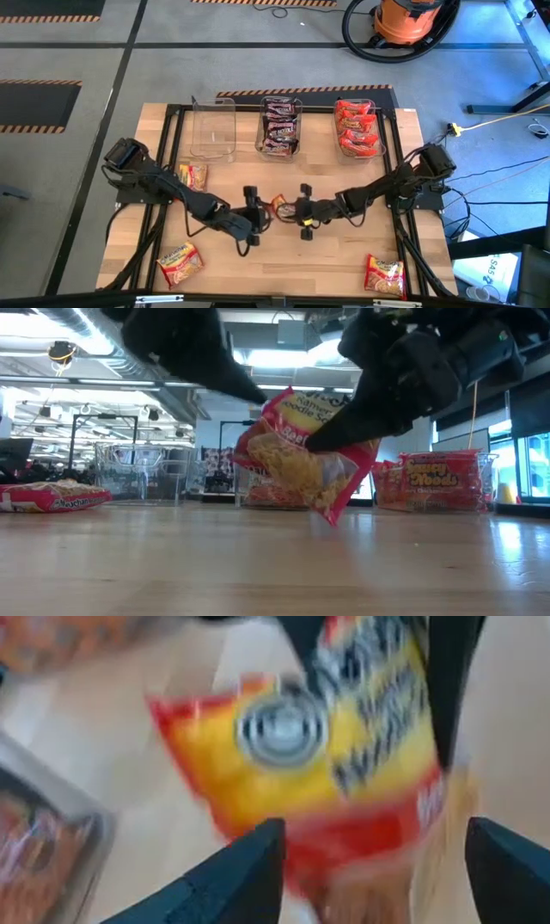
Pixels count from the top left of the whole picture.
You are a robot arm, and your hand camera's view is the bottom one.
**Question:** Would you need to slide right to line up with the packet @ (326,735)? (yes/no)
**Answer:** no

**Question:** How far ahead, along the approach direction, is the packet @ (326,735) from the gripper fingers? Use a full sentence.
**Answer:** Counting only the direction the gripper points, the packet @ (326,735) is ahead of the jaw tips by 0.023 meters.

